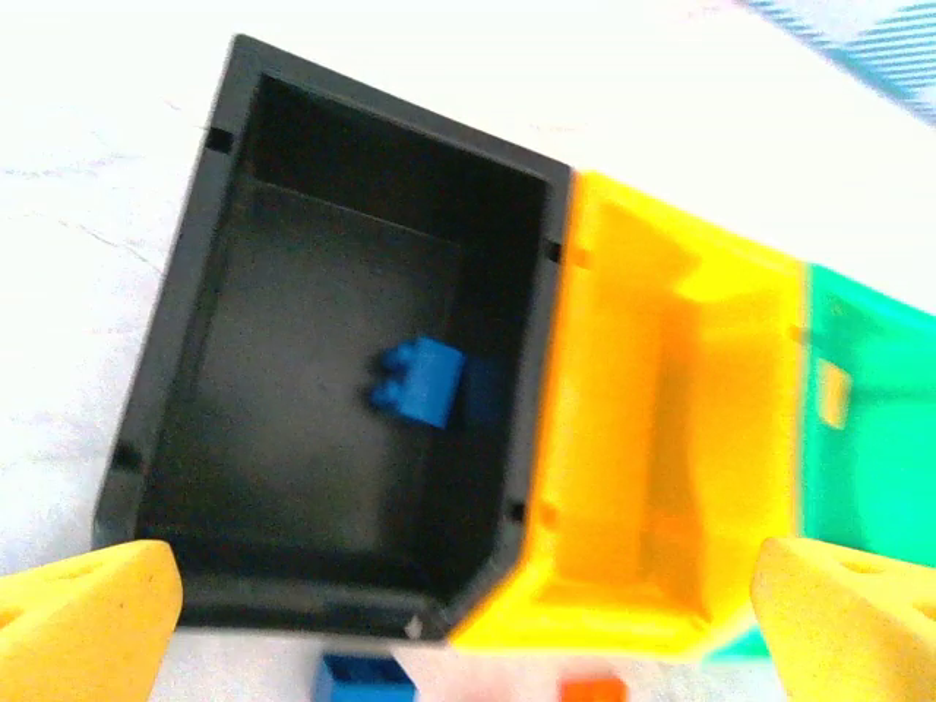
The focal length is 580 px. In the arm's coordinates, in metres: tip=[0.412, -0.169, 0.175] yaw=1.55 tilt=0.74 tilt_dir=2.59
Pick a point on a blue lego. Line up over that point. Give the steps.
Blue lego: pixel (424, 366)
Spot straight below the gripper: (304, 498)
Offset right in the image: about 0.039 m
Offset up in the image: about 0.052 m
Image right, in the arm's axes = (cos(yaw), sin(yaw)) = (cos(1.55), sin(1.55)) = (0.021, 1.000)
Image up, in the arm's axes = (-sin(yaw), cos(yaw)) = (-1.000, 0.021)
Move = offset right * image right + offset up * image up = 0.039 * (0.021, 1.000) + 0.052 * (-1.000, 0.021) = (-0.051, 0.040) m
Goal = tip + move = (0.412, -0.169) + (-0.051, 0.040) = (0.361, -0.129) m
Distance to move = sqrt((-0.051)^2 + 0.040^2) = 0.065 m
Lined up already (within 0.02 m)? 0.065 >= 0.02, so no
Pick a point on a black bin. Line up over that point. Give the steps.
Black bin: pixel (356, 223)
Spot straight below the gripper: (304, 498)
Offset right in the image: about 0.018 m
Offset up in the image: about 0.118 m
Image right, in the arm's axes = (cos(yaw), sin(yaw)) = (cos(1.55), sin(1.55)) = (0.021, 1.000)
Image up, in the arm's axes = (-sin(yaw), cos(yaw)) = (-1.000, 0.021)
Move = offset right * image right + offset up * image up = 0.018 * (0.021, 1.000) + 0.118 * (-1.000, 0.021) = (-0.118, 0.020) m
Goal = tip + move = (0.412, -0.169) + (-0.118, 0.020) = (0.294, -0.149) m
Distance to move = sqrt((-0.118)^2 + 0.020^2) = 0.120 m
Lined up already (within 0.02 m)? 0.120 >= 0.02, so no
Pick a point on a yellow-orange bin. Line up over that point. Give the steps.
Yellow-orange bin: pixel (664, 476)
Spot straight below the gripper: (304, 498)
Offset right in the image: about 0.171 m
Offset up in the image: about 0.006 m
Image right, in the arm's axes = (cos(yaw), sin(yaw)) = (cos(1.55), sin(1.55)) = (0.021, 1.000)
Image up, in the arm's axes = (-sin(yaw), cos(yaw)) = (-1.000, 0.021)
Move = offset right * image right + offset up * image up = 0.171 * (0.021, 1.000) + 0.006 * (-1.000, 0.021) = (-0.002, 0.171) m
Goal = tip + move = (0.412, -0.169) + (-0.002, 0.171) = (0.410, 0.002) m
Distance to move = sqrt((-0.002)^2 + 0.171^2) = 0.171 m
Lined up already (within 0.02 m)? 0.171 >= 0.02, so no
